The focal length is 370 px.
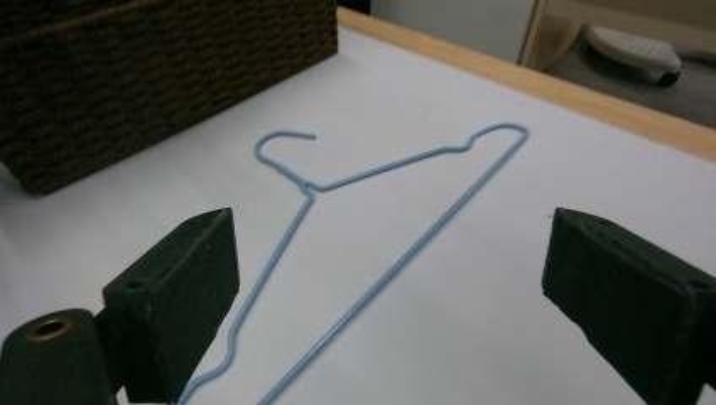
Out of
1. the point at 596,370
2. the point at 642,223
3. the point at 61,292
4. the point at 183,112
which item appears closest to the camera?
the point at 596,370

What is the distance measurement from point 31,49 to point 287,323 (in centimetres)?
27.9

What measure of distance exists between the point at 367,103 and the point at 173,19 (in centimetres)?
20.3

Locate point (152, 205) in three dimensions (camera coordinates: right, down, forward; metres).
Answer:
(-0.177, 0.003, 0.317)

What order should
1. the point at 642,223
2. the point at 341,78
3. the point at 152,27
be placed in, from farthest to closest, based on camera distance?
the point at 341,78, the point at 152,27, the point at 642,223

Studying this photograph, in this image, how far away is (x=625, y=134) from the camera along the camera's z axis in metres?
0.36

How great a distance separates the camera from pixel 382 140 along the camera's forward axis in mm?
365

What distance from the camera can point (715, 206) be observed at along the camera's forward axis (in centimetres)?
29.1

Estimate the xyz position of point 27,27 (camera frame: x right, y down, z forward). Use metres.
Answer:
(-0.252, -0.133, 0.280)

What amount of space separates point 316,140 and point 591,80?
1.59 m

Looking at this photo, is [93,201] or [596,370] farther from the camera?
[93,201]

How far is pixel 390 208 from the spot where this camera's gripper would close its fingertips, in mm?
192

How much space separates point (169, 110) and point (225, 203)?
128 millimetres

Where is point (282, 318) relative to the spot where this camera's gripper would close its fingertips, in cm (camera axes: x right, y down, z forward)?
(-5.8, 7.0, 12.9)

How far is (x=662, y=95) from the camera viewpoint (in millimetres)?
1406

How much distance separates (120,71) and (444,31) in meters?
1.41

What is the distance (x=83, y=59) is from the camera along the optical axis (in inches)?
11.72

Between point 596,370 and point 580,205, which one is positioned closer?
point 596,370

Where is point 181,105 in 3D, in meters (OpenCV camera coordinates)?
(-0.178, -0.098, 0.370)

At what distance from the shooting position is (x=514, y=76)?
46.9cm

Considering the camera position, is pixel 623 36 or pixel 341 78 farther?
pixel 623 36

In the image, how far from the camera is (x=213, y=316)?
3.32 inches

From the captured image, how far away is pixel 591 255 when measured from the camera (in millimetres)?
81

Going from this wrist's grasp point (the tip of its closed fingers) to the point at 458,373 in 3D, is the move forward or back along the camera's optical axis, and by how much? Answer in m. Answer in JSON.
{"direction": "forward", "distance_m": 0.101}

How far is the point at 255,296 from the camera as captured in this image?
0.827 feet

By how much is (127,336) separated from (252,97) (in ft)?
1.32

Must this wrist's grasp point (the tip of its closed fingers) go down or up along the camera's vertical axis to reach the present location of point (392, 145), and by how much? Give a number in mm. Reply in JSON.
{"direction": "up", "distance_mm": 61}
